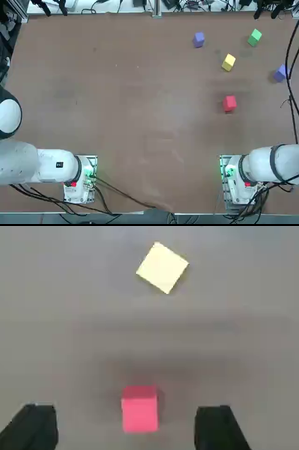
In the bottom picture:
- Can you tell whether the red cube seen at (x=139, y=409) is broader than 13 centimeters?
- nope
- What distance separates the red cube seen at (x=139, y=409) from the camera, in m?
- about 0.554 meters
